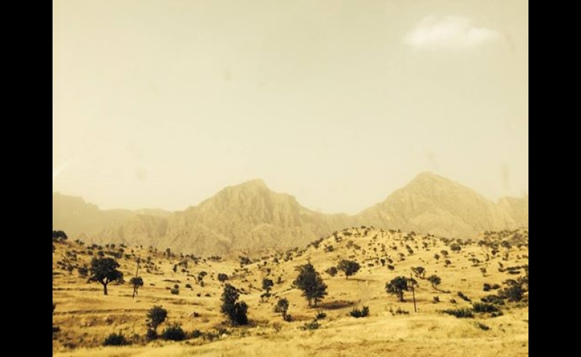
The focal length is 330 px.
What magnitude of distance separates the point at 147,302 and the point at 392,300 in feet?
118

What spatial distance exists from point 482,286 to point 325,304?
2575 cm

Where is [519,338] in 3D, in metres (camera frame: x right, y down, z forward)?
(17.05, 11.95, 24.92)

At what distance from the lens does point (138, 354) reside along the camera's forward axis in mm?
26266

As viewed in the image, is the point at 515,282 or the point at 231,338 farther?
the point at 515,282

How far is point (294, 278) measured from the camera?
2906 inches

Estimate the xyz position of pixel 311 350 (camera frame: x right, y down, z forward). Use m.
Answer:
(1.60, 12.85, 24.97)

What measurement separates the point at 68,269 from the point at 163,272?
20085mm

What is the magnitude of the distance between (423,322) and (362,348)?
9.94 m

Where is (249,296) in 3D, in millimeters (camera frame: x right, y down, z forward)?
(-7695, 22317, 63188)

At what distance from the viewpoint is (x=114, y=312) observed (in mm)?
42594

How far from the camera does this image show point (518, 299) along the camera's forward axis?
1734 inches

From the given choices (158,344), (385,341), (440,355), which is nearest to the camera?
(440,355)

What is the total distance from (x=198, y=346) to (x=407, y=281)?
1475 inches

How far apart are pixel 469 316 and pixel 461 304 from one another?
8.84 meters

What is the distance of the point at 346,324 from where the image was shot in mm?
34562

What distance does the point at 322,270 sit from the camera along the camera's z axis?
7650cm

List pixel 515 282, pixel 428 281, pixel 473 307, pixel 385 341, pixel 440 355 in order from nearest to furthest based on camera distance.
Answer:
1. pixel 440 355
2. pixel 385 341
3. pixel 473 307
4. pixel 515 282
5. pixel 428 281

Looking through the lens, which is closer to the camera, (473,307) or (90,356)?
(90,356)

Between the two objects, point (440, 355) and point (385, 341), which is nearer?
point (440, 355)

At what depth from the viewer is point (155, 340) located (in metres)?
33.9

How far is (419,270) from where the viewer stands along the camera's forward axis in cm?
6206

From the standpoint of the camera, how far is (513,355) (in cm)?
2120
